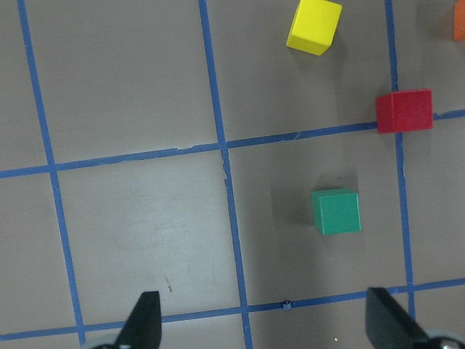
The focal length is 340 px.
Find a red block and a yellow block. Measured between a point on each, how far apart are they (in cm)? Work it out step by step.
Red block: pixel (402, 110), depth ≈ 40.4 cm
Yellow block: pixel (315, 21), depth ≈ 39.3 cm
Difference across the image ≈ 14.9 cm
Depth difference = 40.4 - 39.3 = 1.1 cm
Straight-line distance = √(difference across the image² + depth difference²) = √(14.9² + 1.1²) = 14.9 cm
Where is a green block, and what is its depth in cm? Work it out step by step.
Position in the image: (336, 206)
Edge pixels: (313, 213), (359, 208)
Span in the image = √((359 - 313)² + (213 - 208)²) = 46 px
Real span ≈ 5.9 cm
Depth = focal length · real span / span in the image = 340 · 5.9 / 46 = 43.6 cm
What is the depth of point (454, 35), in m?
0.443
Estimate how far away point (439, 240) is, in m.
0.476
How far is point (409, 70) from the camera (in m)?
0.449
